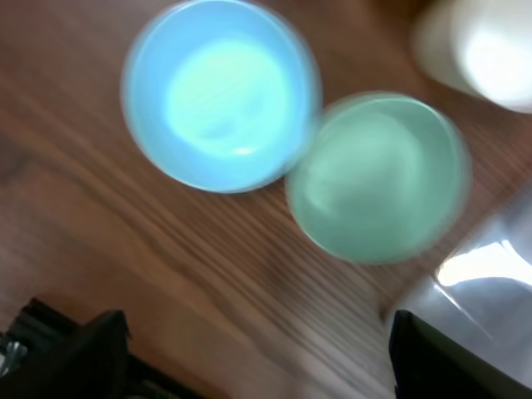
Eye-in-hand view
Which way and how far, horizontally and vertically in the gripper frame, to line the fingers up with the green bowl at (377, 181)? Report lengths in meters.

You'd move 0.092 m right and 0.041 m down.

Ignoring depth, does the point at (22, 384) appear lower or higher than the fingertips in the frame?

The point at (22, 384) is lower in the frame.

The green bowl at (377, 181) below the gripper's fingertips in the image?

No.

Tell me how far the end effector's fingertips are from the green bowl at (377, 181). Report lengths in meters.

Something like 0.222 m.

